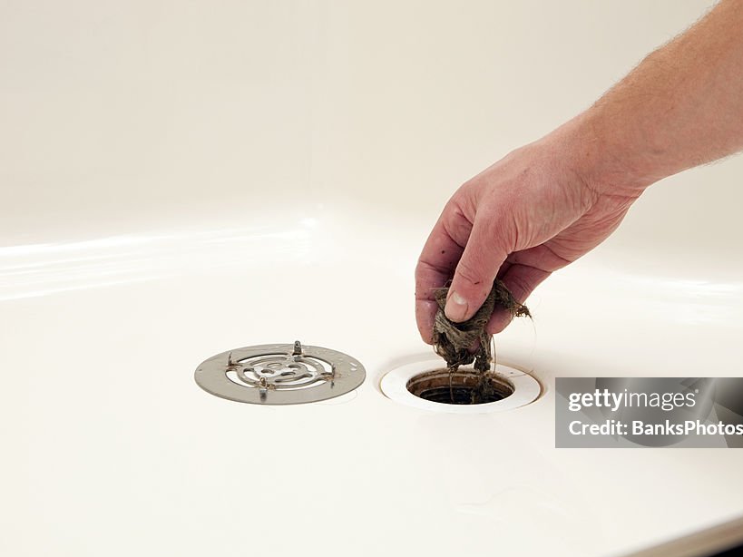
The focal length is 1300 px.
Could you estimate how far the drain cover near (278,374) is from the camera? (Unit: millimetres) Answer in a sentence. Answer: The camera is 810 millimetres from the drain cover near (278,374).
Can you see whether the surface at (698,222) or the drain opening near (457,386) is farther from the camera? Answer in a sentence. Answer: I think the surface at (698,222).
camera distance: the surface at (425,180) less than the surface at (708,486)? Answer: nope
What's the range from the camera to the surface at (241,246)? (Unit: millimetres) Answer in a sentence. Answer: I'd say 1057 millimetres.
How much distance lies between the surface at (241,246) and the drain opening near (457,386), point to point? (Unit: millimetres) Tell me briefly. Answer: Just about 305 millimetres.
